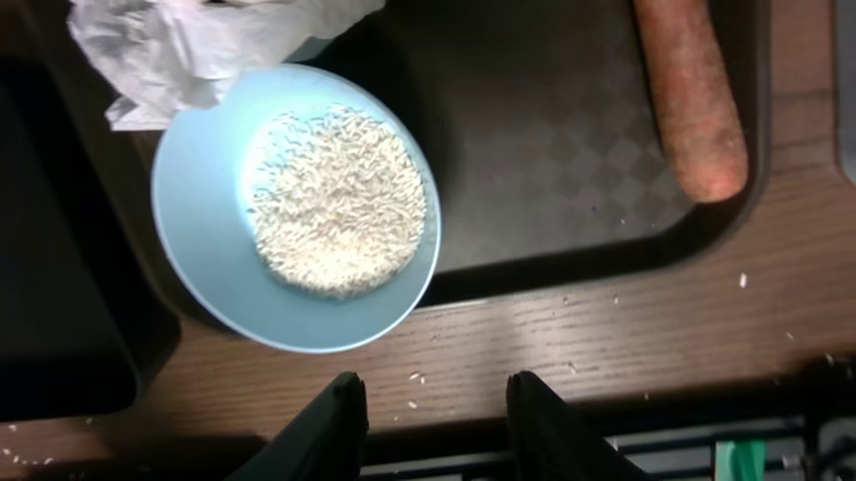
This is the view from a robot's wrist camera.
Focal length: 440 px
EE-frame delta to the white tissue wad at <170, 48> - Left by 0.085m, up by 0.067m, forward by 0.083m.
sideways move to the light-blue bowl at <301, 322> - Left by 0.060m.
distance from camera to the light-blue bowl at <301, 322> - 0.204m.
